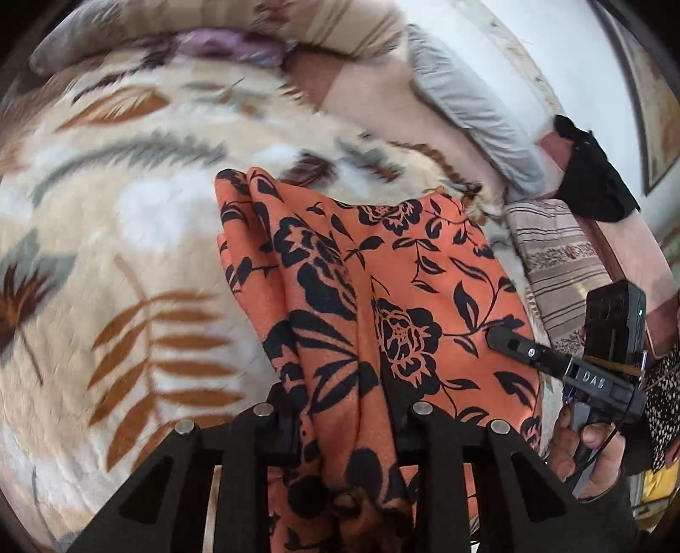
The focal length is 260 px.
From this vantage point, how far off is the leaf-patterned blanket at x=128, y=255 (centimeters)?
The leaf-patterned blanket at x=128, y=255 sits about 13.6 cm away.
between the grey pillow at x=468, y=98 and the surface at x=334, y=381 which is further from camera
The grey pillow at x=468, y=98 is the more distant one.
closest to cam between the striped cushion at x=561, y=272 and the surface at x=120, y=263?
the surface at x=120, y=263
